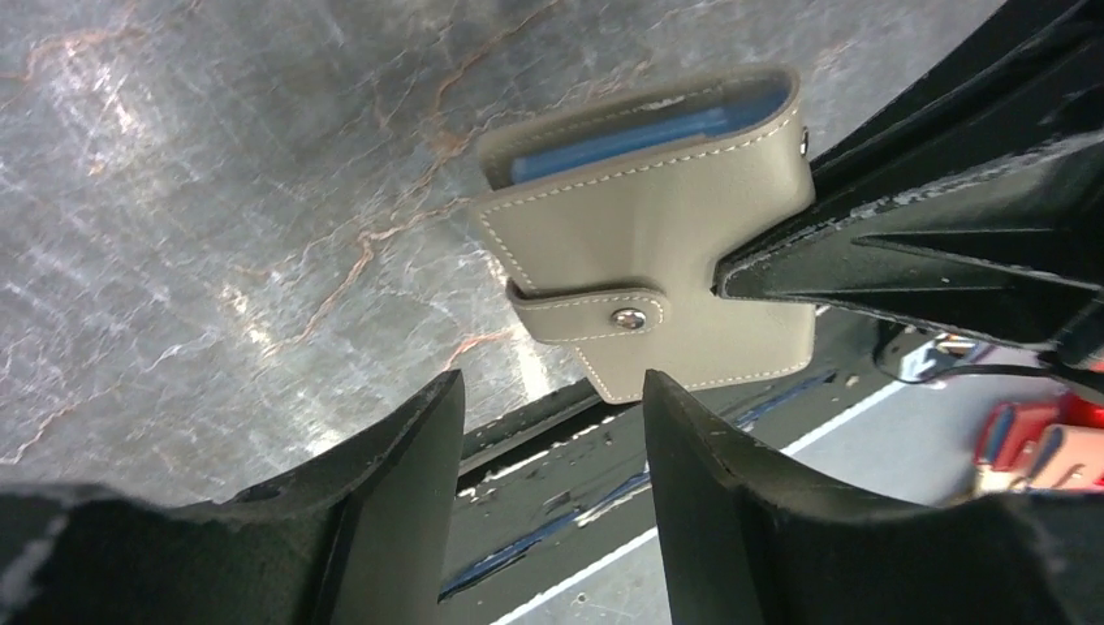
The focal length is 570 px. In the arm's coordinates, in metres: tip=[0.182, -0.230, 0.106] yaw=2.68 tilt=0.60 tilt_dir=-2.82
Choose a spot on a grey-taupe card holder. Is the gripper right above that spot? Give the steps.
Grey-taupe card holder: at (611, 233)
Where the gripper would land: (447, 259)
Error right in the picture ≈ 0.018 m
Error up in the picture ≈ 0.039 m
Picture right, in the arm's axes = (cos(yaw), sin(yaw)) = (cos(2.68), sin(2.68)) = (-0.895, 0.445)
Picture up, in the arm's axes = (-sin(yaw), cos(yaw)) = (-0.445, -0.895)
Move = error right * picture right + error up * picture up = 0.018 * (-0.895, 0.445) + 0.039 * (-0.445, -0.895) = (-0.033, -0.027) m
New position = tip + move = (0.182, -0.230) + (-0.033, -0.027) = (0.149, -0.257) m
Distance to move = sqrt((-0.033)^2 + (-0.027)^2) = 0.043 m
Lined up (within 0.02 m)? 0.043 >= 0.02, so no
